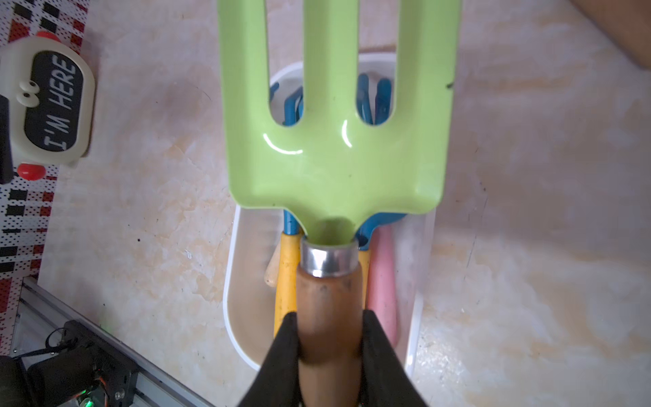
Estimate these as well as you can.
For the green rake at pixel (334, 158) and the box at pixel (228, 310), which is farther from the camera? box
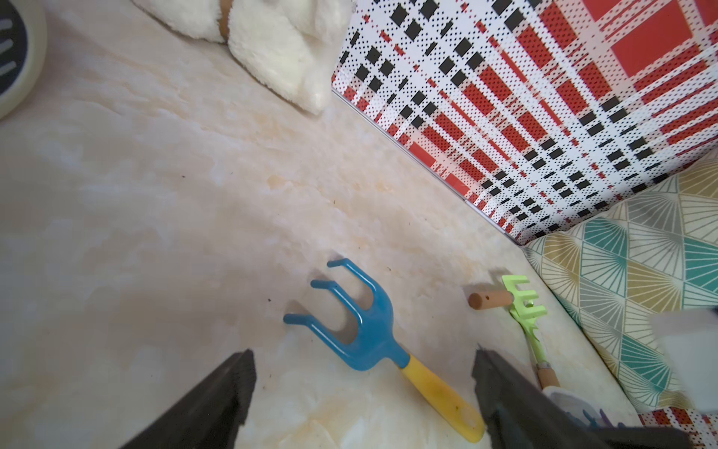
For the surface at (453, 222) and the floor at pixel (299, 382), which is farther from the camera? surface at (453, 222)
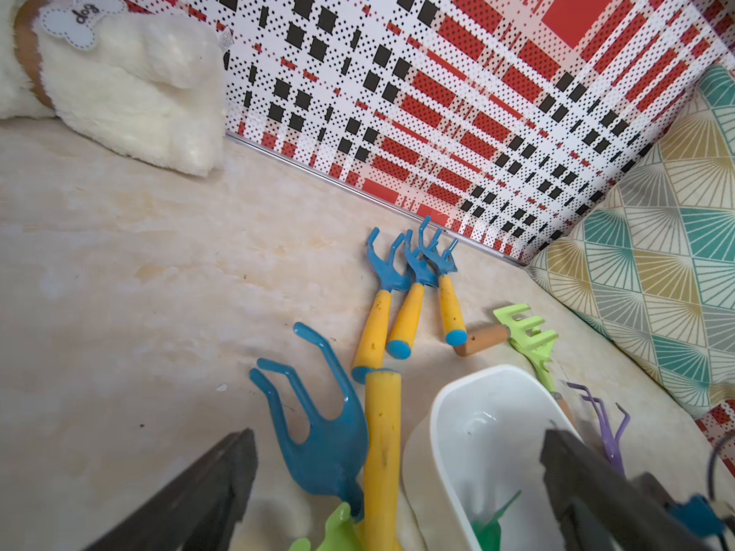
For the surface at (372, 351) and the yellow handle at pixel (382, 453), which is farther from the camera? surface at (372, 351)
